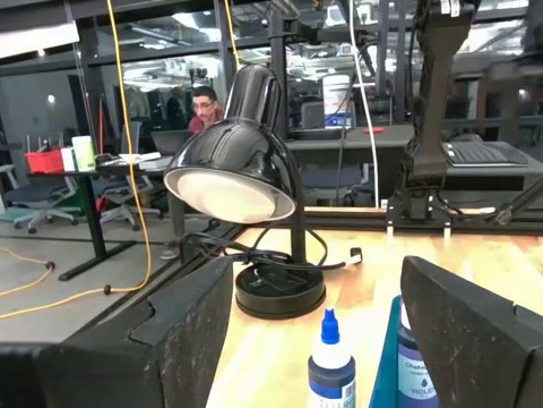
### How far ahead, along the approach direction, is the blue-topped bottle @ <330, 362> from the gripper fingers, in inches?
4.2

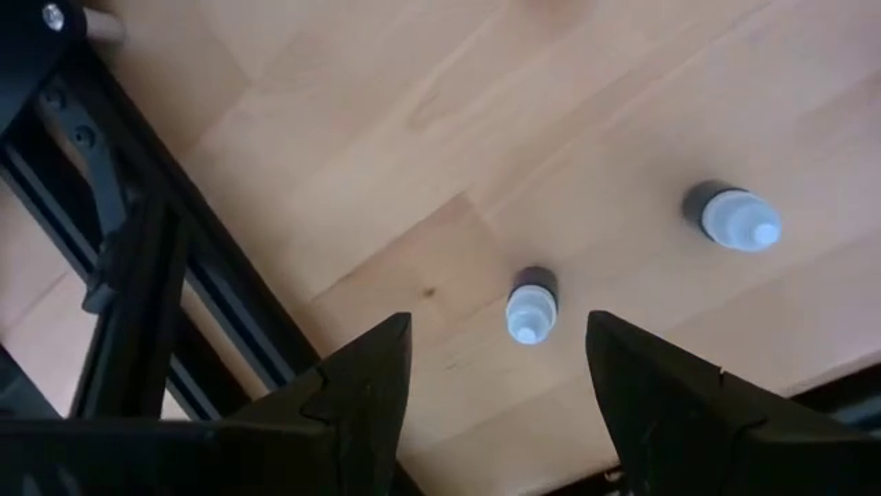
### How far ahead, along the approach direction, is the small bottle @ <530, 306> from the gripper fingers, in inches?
1.9

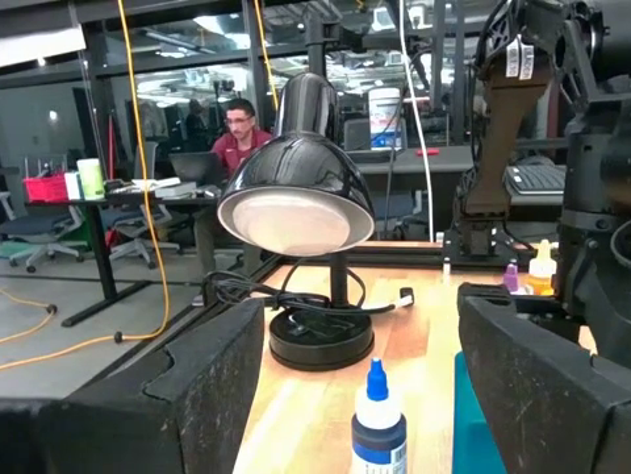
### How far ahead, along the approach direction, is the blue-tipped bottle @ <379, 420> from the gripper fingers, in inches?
4.2

